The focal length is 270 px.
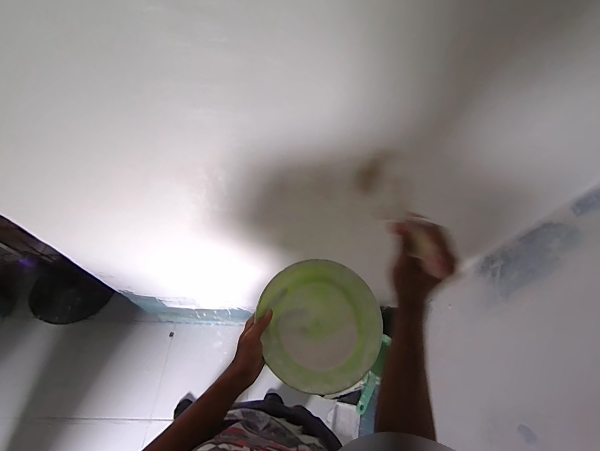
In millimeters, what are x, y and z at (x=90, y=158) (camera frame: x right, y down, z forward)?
(-578, -184, 769)

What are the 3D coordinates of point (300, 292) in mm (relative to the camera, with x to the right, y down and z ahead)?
(1, 126, 511)

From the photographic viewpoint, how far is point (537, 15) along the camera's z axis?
428mm

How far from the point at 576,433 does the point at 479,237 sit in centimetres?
37.0

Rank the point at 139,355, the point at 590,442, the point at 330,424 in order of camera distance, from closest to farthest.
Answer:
the point at 590,442 < the point at 330,424 < the point at 139,355

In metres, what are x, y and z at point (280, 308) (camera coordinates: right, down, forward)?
(-0.034, 0.152, 0.497)

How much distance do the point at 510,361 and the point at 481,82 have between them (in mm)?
532

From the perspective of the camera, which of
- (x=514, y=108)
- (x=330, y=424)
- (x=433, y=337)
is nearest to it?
(x=514, y=108)

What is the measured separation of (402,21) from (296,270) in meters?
0.512

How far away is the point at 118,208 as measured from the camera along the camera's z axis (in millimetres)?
902

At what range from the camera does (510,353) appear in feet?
1.633

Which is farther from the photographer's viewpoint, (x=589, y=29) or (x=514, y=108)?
(x=514, y=108)

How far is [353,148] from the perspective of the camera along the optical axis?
2.139 feet

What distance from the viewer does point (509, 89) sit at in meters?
0.495

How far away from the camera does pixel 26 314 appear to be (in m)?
1.475

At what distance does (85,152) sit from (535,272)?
1.089m

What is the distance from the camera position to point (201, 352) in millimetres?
1352

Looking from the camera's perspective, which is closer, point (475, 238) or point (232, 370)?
point (232, 370)

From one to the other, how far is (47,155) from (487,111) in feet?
3.286

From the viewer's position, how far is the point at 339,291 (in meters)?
0.513

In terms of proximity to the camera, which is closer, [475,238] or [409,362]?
[409,362]

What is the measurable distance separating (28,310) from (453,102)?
6.852ft

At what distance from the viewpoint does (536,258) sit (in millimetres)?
498
